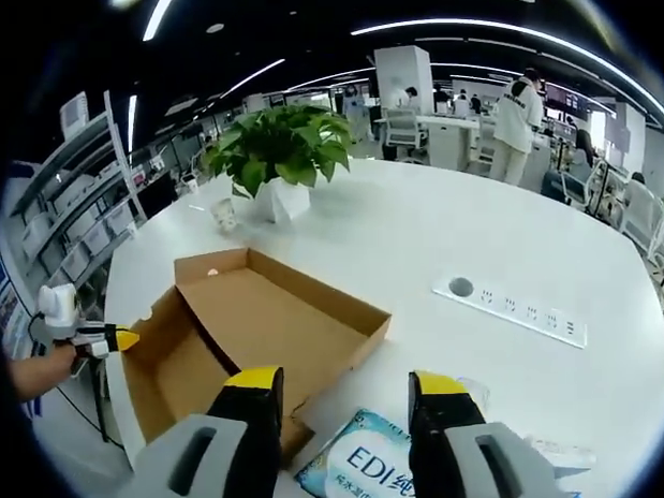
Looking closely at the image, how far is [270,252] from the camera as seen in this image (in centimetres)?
48.5

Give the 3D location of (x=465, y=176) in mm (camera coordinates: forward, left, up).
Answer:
(691, -474, 272)

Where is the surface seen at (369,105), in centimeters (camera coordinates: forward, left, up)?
(471.4, -85.3, 353.9)

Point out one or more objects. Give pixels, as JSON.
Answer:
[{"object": "blue wet-wipe pack", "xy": [362, 467]}]

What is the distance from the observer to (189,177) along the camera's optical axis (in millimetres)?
4246

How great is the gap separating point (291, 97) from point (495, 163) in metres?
5.632

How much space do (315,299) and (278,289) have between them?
0.243 ft

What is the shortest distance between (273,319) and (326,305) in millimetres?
75

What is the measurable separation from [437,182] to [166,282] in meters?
0.848

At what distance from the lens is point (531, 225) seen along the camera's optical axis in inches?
15.80

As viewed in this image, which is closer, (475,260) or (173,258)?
(475,260)

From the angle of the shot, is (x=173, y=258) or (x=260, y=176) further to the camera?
(x=173, y=258)

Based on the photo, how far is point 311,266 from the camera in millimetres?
421

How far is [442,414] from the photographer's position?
0.190 feet

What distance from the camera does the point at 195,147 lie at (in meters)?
5.057

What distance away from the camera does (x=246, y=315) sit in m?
0.273

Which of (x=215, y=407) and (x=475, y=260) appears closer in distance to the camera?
(x=215, y=407)

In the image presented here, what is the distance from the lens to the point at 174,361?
0.276m
